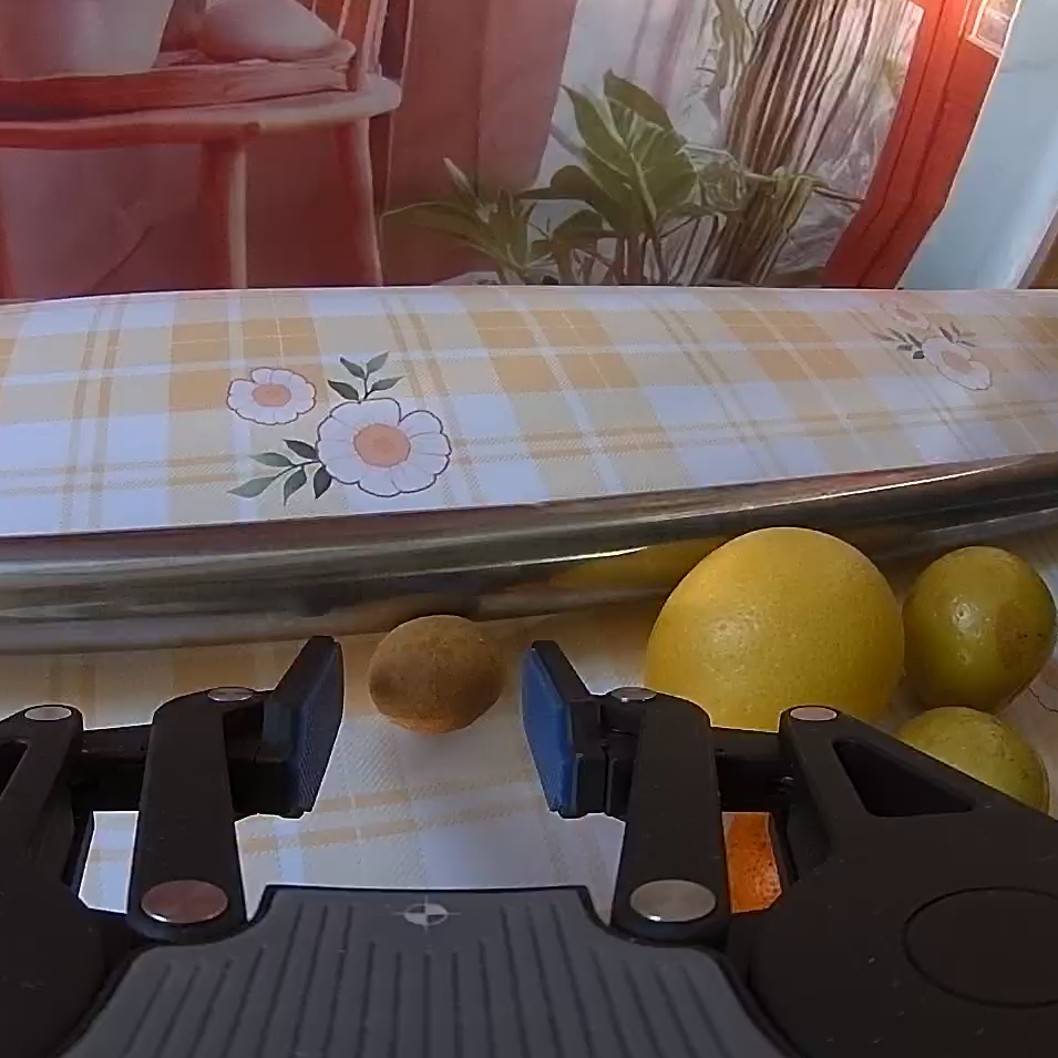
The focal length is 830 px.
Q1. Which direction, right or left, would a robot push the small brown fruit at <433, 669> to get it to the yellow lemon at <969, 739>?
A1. Right

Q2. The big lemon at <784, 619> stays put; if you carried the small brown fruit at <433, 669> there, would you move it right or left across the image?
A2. Right

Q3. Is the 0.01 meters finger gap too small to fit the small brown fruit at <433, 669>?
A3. Yes

